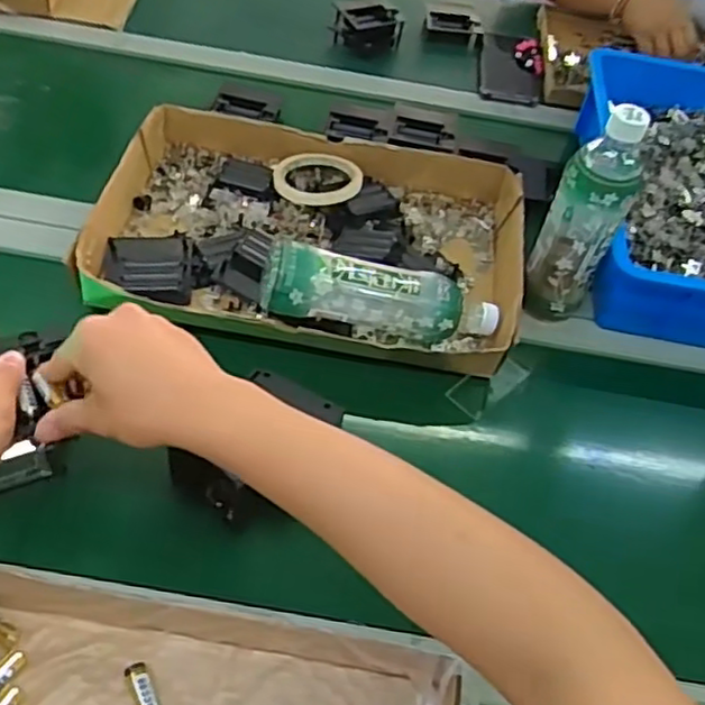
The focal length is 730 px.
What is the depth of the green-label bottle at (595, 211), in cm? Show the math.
Edge pixels: (640, 106), (535, 315)
Physical size ~ 21.0 cm
Size in pixels = sqrt((640 - 535)**2 + (315 - 106)**2) = 234 px
Depth = focal length * physical size / size in pixels = 730 * 21.0 / 234 = 65.5 cm
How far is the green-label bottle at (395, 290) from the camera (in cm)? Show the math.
Edge pixels: (264, 274), (499, 322)
Physical size ~ 22.0 cm
Size in pixels = sqrt((499 - 264)**2 + (322 - 274)**2) = 240 px
Depth = focal length * physical size / size in pixels = 730 * 22.0 / 240 = 66.9 cm
